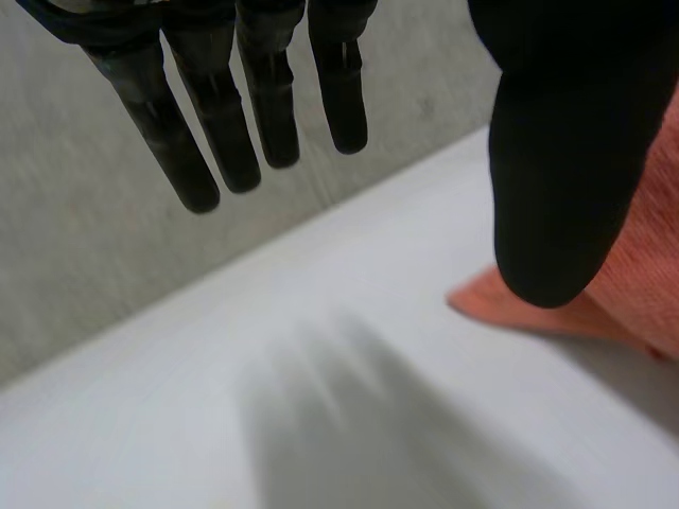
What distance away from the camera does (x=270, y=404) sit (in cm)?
24.6

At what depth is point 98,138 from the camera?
515mm

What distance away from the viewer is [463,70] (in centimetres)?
66.7

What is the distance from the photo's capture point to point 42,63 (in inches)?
18.93

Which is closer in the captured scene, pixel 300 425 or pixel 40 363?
pixel 300 425

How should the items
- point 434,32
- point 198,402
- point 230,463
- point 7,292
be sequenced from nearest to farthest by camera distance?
point 230,463 → point 198,402 → point 7,292 → point 434,32

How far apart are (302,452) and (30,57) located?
1.784 ft

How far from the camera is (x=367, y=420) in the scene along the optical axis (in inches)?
7.99

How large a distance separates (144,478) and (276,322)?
14.3cm

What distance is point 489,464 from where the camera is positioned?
16.9 cm

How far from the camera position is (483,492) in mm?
160

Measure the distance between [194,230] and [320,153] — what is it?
21.3 cm

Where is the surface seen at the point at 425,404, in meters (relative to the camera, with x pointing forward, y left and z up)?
(0.200, -0.041, -0.071)

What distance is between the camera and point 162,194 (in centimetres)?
55.4

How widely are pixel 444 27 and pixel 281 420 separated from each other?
25.12 inches

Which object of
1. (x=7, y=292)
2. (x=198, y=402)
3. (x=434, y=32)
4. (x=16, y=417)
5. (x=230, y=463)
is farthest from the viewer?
(x=434, y=32)

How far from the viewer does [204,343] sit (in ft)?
1.20

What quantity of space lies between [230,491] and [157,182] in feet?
1.48

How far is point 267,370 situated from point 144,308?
1.212 feet

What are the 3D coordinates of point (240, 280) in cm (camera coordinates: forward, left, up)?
(49.7, 11.9, -2.7)

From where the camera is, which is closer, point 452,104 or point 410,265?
point 410,265

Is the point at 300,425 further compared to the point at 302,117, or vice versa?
the point at 302,117

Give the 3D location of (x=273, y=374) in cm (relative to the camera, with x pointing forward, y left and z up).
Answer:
(27.3, 4.4, -7.7)
